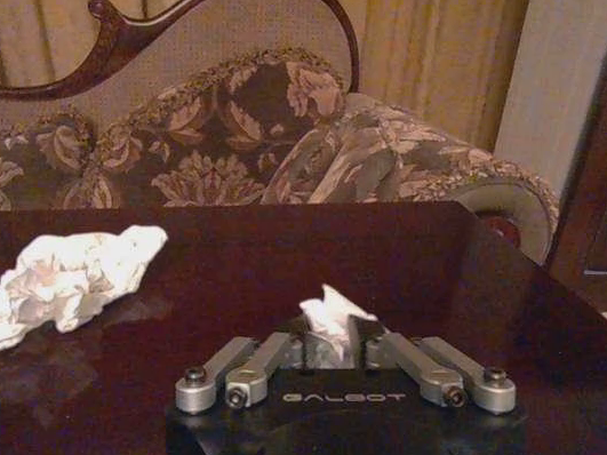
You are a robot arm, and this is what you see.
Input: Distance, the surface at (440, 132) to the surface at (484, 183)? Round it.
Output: Straight line: 32 cm.
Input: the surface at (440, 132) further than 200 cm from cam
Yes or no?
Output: No.
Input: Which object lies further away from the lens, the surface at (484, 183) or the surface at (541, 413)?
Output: Farther: the surface at (484, 183)
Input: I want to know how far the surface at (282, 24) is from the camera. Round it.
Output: I'd estimate 139 cm.
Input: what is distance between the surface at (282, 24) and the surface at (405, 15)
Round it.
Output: Looks like 90 cm.
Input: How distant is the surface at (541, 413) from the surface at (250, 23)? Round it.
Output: Around 138 cm.
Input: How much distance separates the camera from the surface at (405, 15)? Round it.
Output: Roughly 203 cm.
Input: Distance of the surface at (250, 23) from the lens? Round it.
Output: Looks like 136 cm.
